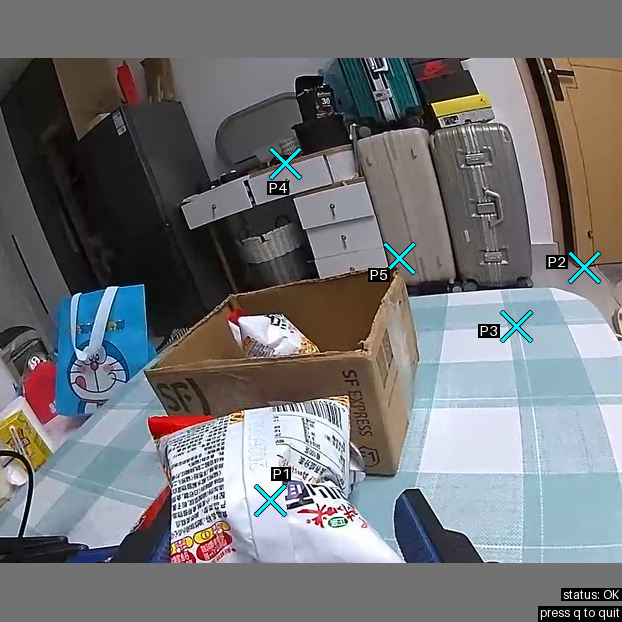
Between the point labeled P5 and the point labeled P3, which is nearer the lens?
the point labeled P3

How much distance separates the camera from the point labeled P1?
8.8 cm

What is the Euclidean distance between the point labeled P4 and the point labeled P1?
169.2 cm

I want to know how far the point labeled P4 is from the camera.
162.6 cm

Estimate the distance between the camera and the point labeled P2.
154.0 cm

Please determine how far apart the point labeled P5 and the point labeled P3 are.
129.9 cm

